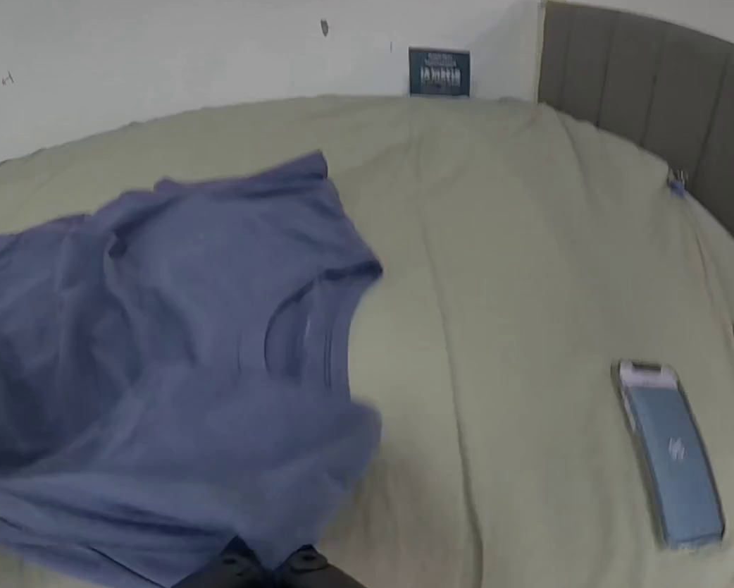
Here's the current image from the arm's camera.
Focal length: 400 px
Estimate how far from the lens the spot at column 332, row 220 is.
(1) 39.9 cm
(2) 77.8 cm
(1) 39.9 cm
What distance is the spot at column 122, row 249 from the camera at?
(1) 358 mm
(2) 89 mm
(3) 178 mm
(1) 358 mm
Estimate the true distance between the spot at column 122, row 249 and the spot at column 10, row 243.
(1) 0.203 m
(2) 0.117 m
(1) 0.203 m
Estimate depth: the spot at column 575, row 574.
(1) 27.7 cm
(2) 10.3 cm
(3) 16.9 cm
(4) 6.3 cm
(3) 16.9 cm
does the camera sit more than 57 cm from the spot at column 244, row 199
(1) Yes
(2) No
(2) No
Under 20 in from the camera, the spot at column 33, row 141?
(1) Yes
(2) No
(2) No
